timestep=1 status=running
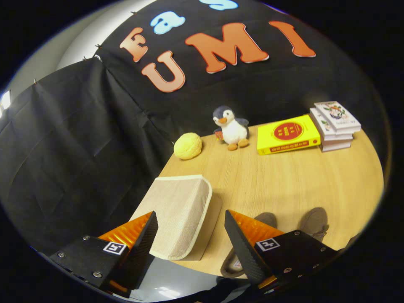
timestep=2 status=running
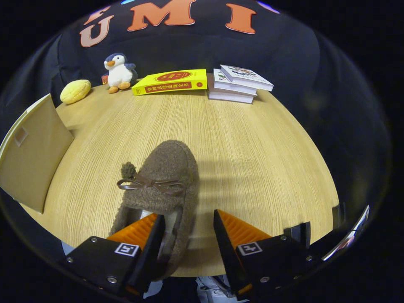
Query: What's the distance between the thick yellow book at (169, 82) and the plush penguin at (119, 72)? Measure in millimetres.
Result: My estimate is 264 mm.
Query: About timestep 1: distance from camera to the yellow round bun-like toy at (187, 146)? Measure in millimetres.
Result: Depth: 712 mm.
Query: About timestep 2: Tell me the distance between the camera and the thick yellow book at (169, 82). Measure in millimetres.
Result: Somewhere near 382 mm.
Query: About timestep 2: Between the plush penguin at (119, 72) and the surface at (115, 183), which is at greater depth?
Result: The more distant is the plush penguin at (119, 72).
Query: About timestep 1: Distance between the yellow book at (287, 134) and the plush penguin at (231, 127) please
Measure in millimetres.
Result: 257 mm or so.
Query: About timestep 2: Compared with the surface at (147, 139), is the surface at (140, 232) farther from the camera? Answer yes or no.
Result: No
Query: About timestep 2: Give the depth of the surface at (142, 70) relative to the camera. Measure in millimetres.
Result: The surface at (142, 70) sits about 603 mm away.
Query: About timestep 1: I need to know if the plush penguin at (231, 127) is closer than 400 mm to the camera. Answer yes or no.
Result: No
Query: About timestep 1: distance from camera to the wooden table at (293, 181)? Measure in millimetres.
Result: 373 mm from the camera.
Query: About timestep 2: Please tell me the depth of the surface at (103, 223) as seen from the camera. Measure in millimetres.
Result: I'd estimate 145 mm.
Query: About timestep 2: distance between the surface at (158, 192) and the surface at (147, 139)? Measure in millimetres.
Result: I get 185 mm.
